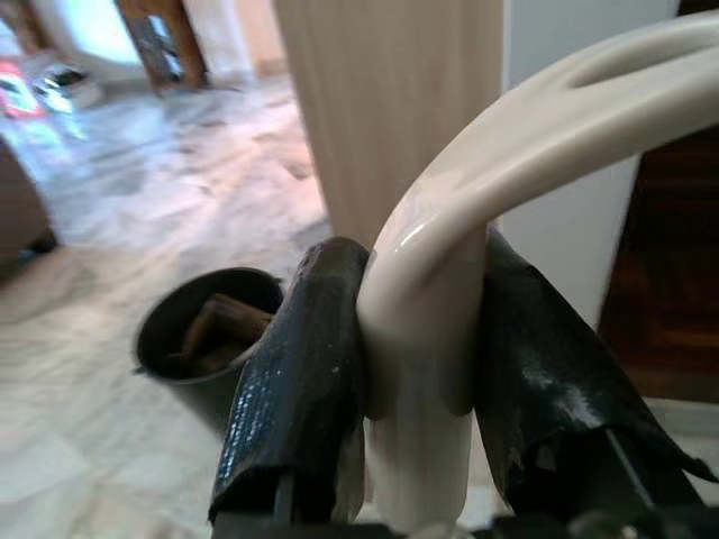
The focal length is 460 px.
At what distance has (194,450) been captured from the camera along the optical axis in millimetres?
856

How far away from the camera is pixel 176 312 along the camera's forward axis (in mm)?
844

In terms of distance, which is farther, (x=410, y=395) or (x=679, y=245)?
(x=679, y=245)

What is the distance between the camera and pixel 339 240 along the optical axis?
0.086m

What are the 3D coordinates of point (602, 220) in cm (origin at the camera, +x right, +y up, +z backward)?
(27.2, 4.8, -50.7)

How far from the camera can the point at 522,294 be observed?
0.065m

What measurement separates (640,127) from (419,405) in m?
0.053

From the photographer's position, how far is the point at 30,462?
0.902m

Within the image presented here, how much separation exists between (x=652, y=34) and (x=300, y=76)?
36.80 inches

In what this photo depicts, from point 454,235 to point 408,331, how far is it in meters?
0.016

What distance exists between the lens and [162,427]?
906mm

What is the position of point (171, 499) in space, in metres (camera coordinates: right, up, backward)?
(-0.331, -0.414, -0.798)

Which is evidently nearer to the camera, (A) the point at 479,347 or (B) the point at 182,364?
(A) the point at 479,347

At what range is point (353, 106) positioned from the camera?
0.931 metres

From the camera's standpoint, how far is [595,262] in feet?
1.835

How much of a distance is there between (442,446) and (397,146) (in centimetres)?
92.7

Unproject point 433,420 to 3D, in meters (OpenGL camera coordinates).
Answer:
(0.013, -0.027, -0.077)

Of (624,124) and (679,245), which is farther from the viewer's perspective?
(679,245)

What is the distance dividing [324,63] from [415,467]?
917mm

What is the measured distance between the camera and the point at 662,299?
77.5 cm

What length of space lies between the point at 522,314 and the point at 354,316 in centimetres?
2.4
